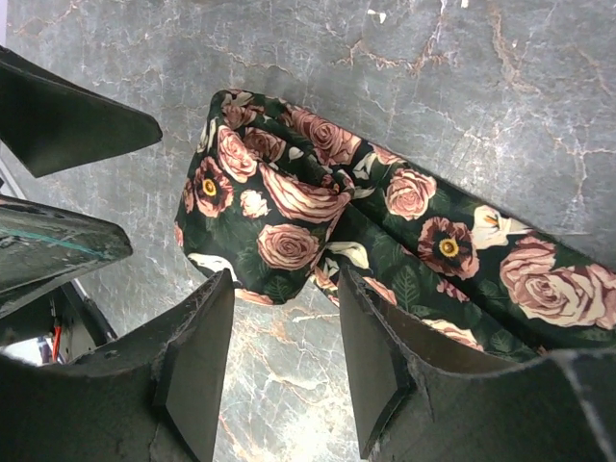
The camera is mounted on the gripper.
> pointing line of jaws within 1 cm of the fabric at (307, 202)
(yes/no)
no
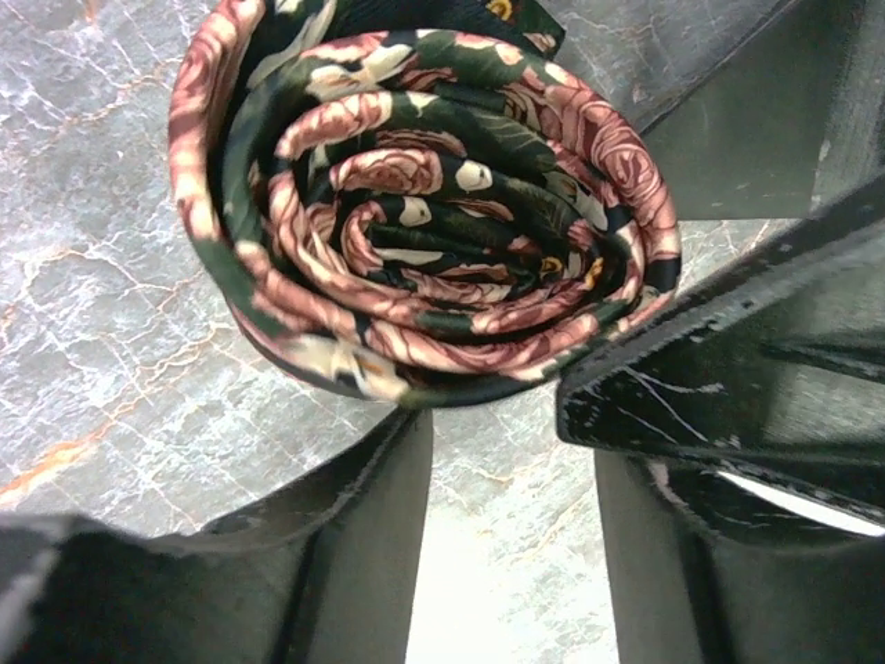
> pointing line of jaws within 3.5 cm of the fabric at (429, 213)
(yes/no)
no
